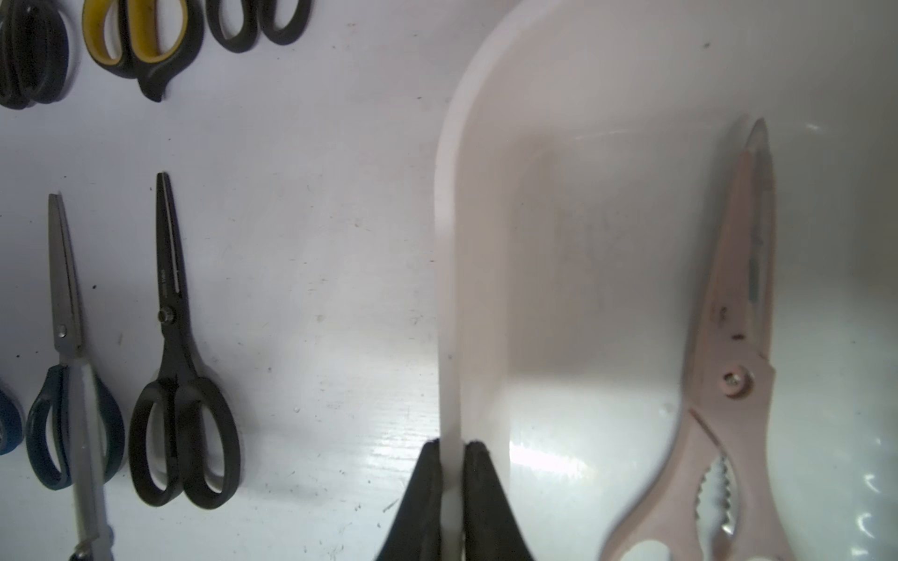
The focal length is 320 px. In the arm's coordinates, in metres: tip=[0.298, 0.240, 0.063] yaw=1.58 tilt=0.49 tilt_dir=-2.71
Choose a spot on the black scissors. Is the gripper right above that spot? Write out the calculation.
Black scissors: at (179, 392)
Going straight down, the gripper lands at: (472, 394)
Gap right in the picture ≈ -0.156 m
Gap up in the picture ≈ -0.009 m
Picture right, in the arm's axes = (cos(yaw), sin(yaw)) = (cos(1.58), sin(1.58)) = (-0.009, 1.000)
Picture up, in the arm's axes = (-sin(yaw), cos(yaw)) = (-1.000, -0.009)
Move = gap right · picture right + gap up · picture up = -0.156 · (-0.009, 1.000) + (-0.009) · (-1.000, -0.009) = (0.010, -0.156) m
New position = tip + move = (0.298, 0.240) + (0.010, -0.156) = (0.308, 0.084) m
Length of the move = √(0.010² + (-0.156)²) = 0.156 m
Lined up (within 0.02 m)? 0.156 ≥ 0.02, so no
